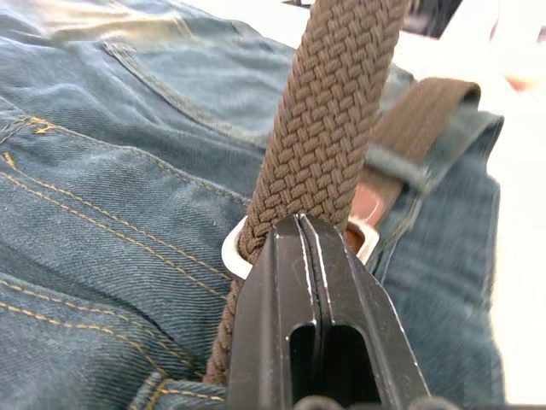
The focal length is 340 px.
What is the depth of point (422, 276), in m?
0.12
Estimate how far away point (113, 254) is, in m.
0.11
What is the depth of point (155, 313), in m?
0.09
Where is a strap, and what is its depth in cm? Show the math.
Position in the image: (327, 114)
Endpoints: (275, 115), (365, 142)
Apparent span = √((365 − 275)² + (142 − 115)²) = 94 px
True span ≈ 2.7 cm
Depth = focal length × true span / apparent span = 340 × 2.7 / 94 = 9.8 cm
